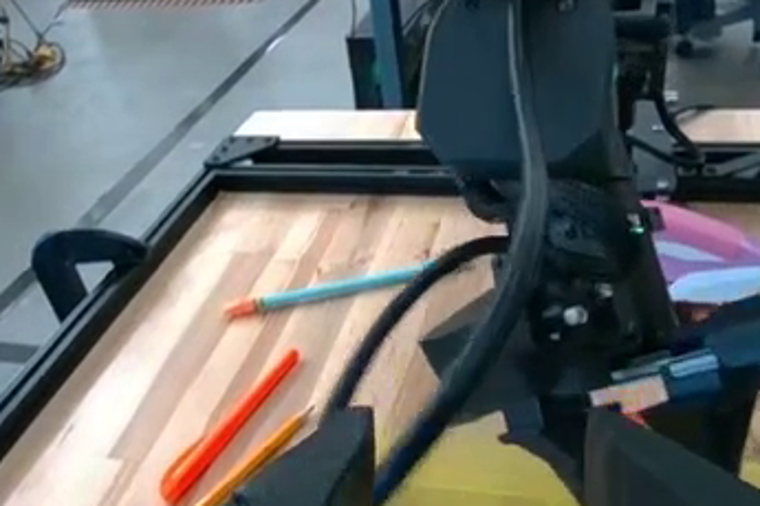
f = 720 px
> what correction lines the end effector up with the orange pen at (190, 467)? horizontal and vertical
In cm, please. Return JSON. Count right and down as positive.
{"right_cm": -15.3, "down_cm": 17.2}
> What is the fingertip distance to the pink stapler at (719, 262)? In cm, please. Return JSON.
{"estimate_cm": 41.1}
> How much approach distance remains between the fingertips and the orange pen at (190, 467)? In cm, please. Return JSON.
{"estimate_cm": 27.4}
